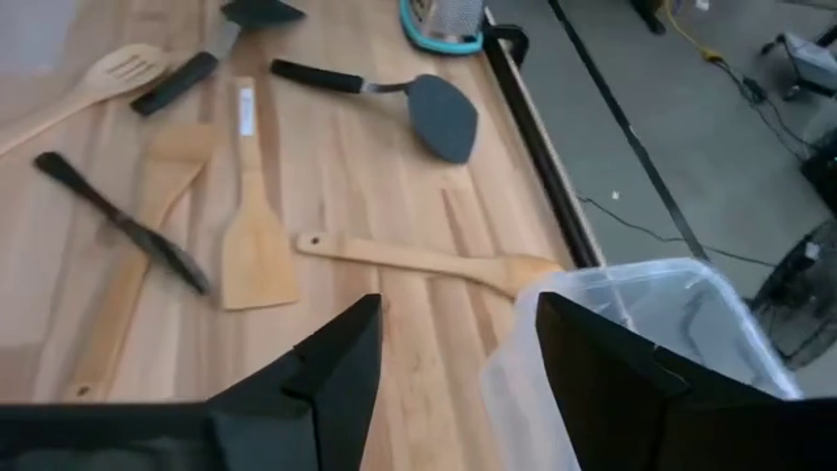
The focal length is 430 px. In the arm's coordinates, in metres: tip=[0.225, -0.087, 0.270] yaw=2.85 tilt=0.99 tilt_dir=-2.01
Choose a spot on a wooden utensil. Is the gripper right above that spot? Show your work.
Wooden utensil: at (256, 266)
Spot straight below the gripper: (365, 458)
Error right in the image ≈ -0.116 m
Error up in the image ≈ 0.157 m
Image right, in the arm's axes = (cos(yaw), sin(yaw)) = (cos(2.85), sin(2.85)) = (-0.958, 0.287)
Image up, in the arm's axes = (-sin(yaw), cos(yaw)) = (-0.287, -0.958)
Move = error right × image right + error up × image up = -0.116 × (-0.958, 0.287) + 0.157 × (-0.287, -0.958) = (0.066, -0.184) m
Target = tip + move = (0.225, -0.087) + (0.066, -0.184) = (0.291, -0.271) m
Length of the move = √(0.066² + (-0.184)²) = 0.195 m
Lined up (within 0.02 m)? 0.195 ≥ 0.02, so no
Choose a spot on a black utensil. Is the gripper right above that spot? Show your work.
Black utensil: at (164, 253)
Spot straight below the gripper: (365, 458)
Error right in the image ≈ -0.195 m
Error up in the image ≈ 0.156 m
Image right, in the arm's axes = (cos(yaw), sin(yaw)) = (cos(2.85), sin(2.85)) = (-0.958, 0.287)
Image up, in the arm's axes = (-sin(yaw), cos(yaw)) = (-0.287, -0.958)
Move = error right × image right + error up × image up = -0.195 × (-0.958, 0.287) + 0.156 × (-0.287, -0.958) = (0.142, -0.205) m
Target = tip + move = (0.225, -0.087) + (0.142, -0.205) = (0.367, -0.292) m
Length of the move = √(0.142² + (-0.205)²) = 0.249 m
Lined up (within 0.02 m)? 0.249 ≥ 0.02, so no
